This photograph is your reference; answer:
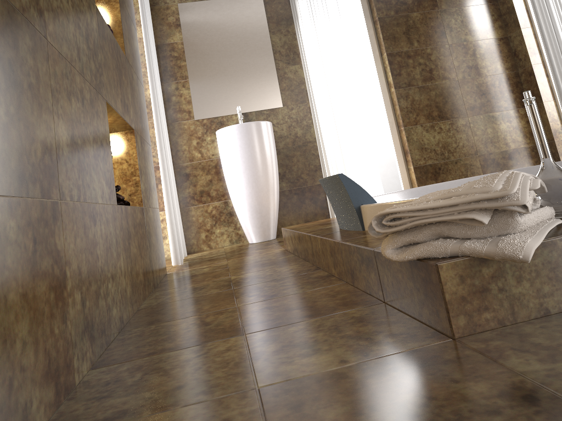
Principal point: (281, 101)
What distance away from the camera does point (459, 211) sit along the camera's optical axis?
2.76 feet

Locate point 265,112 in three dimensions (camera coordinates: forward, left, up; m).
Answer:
(4.13, 0.14, -0.09)

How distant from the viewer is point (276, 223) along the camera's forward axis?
12.0 feet

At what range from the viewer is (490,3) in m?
4.68

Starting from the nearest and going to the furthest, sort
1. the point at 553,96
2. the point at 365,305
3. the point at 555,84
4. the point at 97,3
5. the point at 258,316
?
the point at 365,305 < the point at 258,316 < the point at 97,3 < the point at 555,84 < the point at 553,96

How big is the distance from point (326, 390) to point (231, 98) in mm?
3486

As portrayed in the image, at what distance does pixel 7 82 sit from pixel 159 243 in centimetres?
186

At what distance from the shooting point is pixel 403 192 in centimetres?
268

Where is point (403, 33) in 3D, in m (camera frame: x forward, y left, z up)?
(4.48, -1.15, 0.64)

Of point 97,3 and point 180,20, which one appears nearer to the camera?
point 97,3

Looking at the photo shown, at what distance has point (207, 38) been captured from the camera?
13.8 ft

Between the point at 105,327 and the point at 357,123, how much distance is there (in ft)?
10.5

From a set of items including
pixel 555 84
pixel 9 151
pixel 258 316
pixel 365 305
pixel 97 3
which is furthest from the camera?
pixel 555 84

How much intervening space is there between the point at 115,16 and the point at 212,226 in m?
2.13

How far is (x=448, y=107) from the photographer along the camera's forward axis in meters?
4.37

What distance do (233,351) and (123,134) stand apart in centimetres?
142

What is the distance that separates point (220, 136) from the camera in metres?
3.69

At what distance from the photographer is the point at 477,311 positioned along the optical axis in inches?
31.9

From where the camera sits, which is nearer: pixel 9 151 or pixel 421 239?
pixel 9 151

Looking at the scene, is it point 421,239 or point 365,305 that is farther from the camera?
point 365,305

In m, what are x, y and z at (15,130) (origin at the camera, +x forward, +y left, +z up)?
(0.80, 0.45, -0.05)

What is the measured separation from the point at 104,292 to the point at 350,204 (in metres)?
0.85

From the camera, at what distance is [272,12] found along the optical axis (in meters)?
4.35
